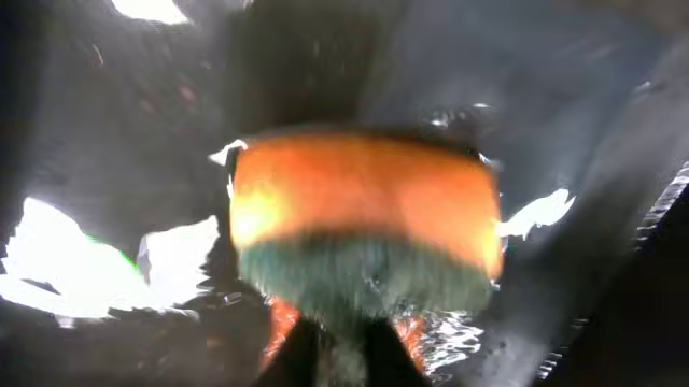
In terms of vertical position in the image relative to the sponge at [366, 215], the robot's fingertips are further down.
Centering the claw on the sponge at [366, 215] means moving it 0.6 centimetres right and 3.4 centimetres up.
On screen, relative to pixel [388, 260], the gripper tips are lower.
